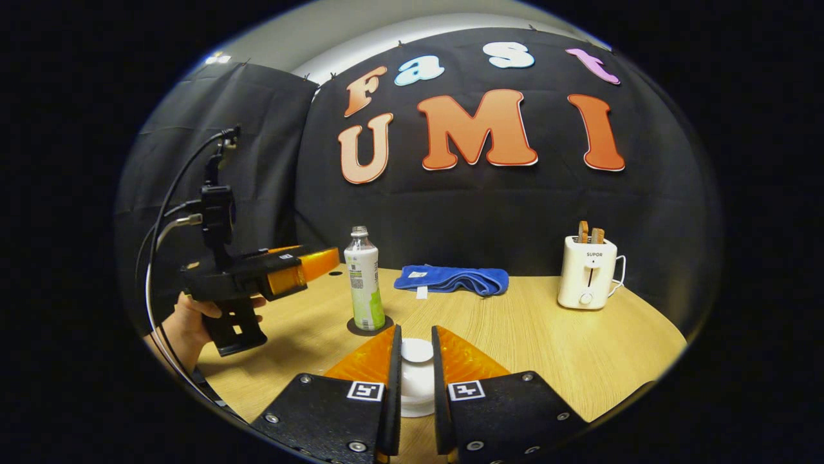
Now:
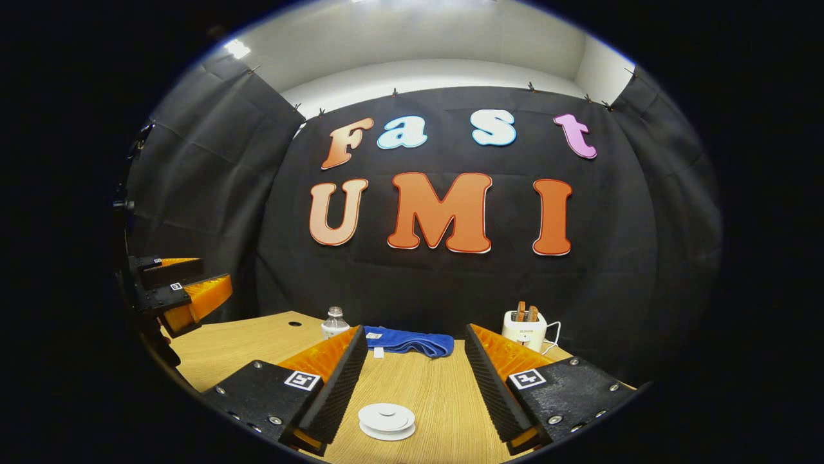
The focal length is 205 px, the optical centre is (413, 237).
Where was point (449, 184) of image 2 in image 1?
[478, 101]
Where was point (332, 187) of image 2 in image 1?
[358, 128]
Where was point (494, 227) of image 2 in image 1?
[536, 138]
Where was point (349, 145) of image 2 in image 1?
[367, 91]
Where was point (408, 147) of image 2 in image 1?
[427, 79]
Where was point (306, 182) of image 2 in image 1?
[332, 133]
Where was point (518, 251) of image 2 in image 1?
[569, 163]
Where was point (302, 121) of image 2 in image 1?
[316, 87]
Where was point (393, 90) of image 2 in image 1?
[397, 42]
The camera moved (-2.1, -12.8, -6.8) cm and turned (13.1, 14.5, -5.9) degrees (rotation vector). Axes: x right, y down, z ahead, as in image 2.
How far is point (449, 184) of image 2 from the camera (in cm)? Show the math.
In image 1: (478, 101)
Lens distortion: too large to triangulate
Depth ~ 69.6 cm
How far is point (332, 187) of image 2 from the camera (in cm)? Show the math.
In image 1: (358, 128)
Lens distortion: too large to triangulate
Depth ~ 82.9 cm
